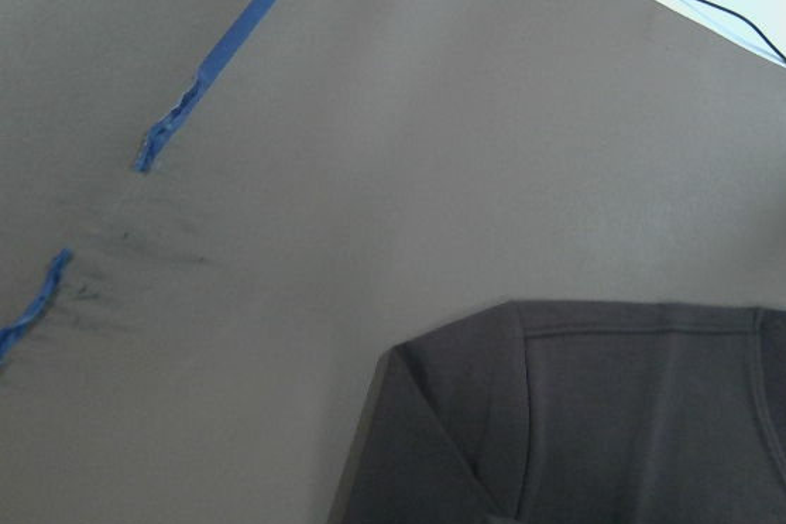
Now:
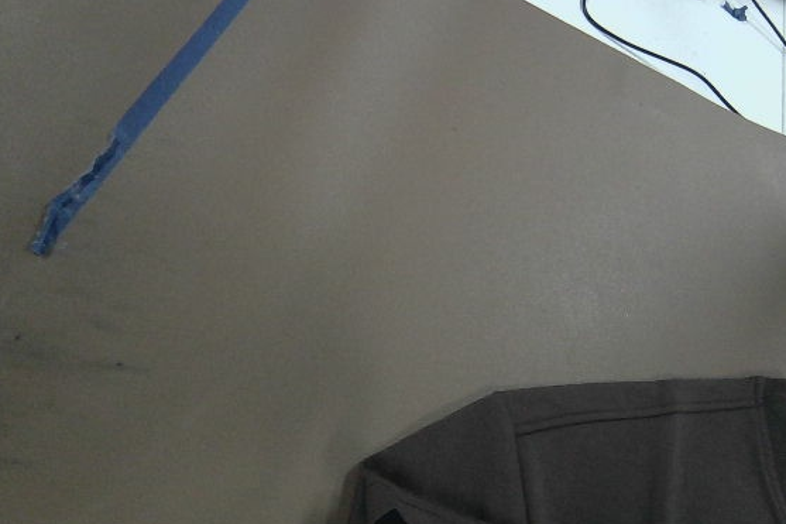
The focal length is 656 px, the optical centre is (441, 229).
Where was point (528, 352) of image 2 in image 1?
[541, 269]
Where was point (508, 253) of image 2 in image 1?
[529, 184]
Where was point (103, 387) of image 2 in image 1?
[190, 277]
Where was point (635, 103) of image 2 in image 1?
[664, 49]
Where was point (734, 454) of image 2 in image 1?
[725, 366]
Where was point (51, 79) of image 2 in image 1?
[146, 29]
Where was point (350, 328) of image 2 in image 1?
[387, 241]
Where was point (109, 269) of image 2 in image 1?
[193, 185]
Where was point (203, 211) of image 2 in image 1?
[268, 140]
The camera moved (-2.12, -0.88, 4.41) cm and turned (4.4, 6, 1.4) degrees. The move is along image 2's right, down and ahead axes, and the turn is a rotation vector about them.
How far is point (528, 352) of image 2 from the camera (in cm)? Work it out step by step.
Match in image 1: (541, 269)
Lens distortion: small
Without the rotation = (541, 269) rotated by (-4.4, -6, -1.4) degrees = (474, 318)
Shift in x = 474 − 528 = -54 px
Pixels from centre = 474 − 441 = 33 px
Depth = (focal length × move right − pixels from centre × move ahead) ÷ shift = (656 × (-2.12) − 33 × 4.41) ÷ (-54) = (-1390.72 − 145.53) ÷ (-54) = -1536.25 ÷ (-54) = 28.4 cm
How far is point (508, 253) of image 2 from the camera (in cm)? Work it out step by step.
Match in image 1: (529, 184)
Lens distortion: small
Without the rotation = (529, 184) rotated by (-4.4, -6, -1.4) degrees = (459, 233)
Shift in x = 459 − 508 = -49 px
Pixels from centre = 459 − 441 = 18 px
Depth = (focal length × move right − pixels from centre × move ahead) ÷ shift = (656 × (-2.12) − 18 × 4.41) ÷ (-49) = (-1390.72 − 79.38) ÷ (-49) = -1470.1 ÷ (-49) = 30.0 cm
